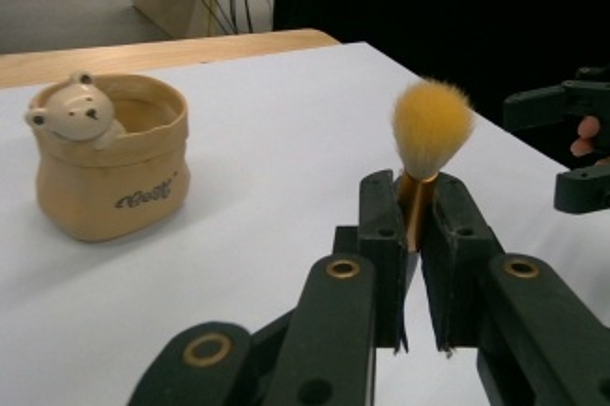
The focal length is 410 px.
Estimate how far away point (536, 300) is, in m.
0.06
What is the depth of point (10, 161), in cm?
27.5
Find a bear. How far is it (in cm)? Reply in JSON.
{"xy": [75, 115], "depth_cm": 18.8}
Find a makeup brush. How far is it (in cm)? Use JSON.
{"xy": [435, 115], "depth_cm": 8.0}
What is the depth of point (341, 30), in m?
1.43
